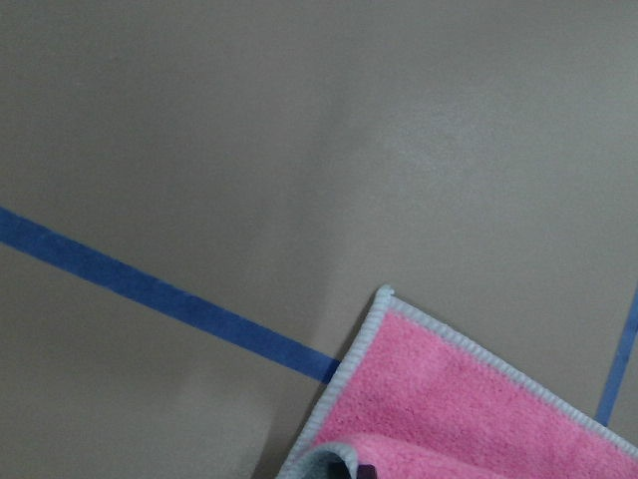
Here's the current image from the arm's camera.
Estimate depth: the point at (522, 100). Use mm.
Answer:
219 mm
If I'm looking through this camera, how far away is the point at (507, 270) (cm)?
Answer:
21.5 cm
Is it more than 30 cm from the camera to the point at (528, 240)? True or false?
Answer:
false
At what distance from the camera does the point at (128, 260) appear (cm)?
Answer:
16.2 cm
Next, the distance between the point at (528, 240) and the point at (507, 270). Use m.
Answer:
0.019 m
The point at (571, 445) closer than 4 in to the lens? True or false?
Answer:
false
